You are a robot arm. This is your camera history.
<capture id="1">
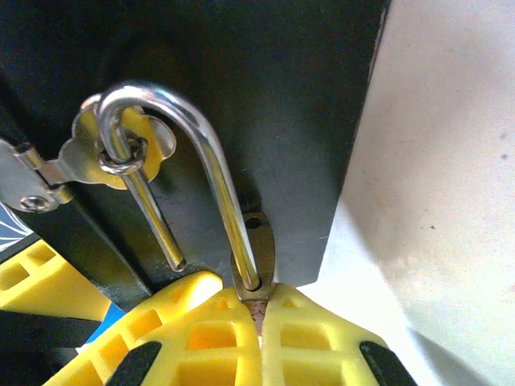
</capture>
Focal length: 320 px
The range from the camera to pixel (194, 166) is 7.9 cm.
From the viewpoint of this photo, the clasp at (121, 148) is 6.4 cm away.
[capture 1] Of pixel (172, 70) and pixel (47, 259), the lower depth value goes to pixel (172, 70).
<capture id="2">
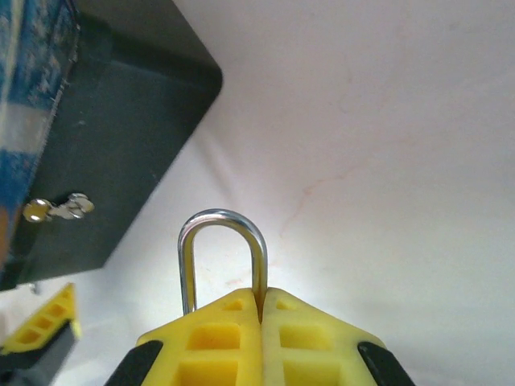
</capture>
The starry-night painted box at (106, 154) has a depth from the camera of 18.7 cm.
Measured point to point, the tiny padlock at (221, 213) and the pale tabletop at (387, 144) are 8.0 cm apart.
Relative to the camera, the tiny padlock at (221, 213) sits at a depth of 9.1 cm.
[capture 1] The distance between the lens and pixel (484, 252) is 5.0 cm.
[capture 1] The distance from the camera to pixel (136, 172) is 6.9 cm.
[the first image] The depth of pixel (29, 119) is 6.2 cm.
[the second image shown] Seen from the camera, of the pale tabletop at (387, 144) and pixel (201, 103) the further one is pixel (201, 103).
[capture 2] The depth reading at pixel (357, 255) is 14.1 cm.
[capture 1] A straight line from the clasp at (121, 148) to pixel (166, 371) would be 4.3 cm long.
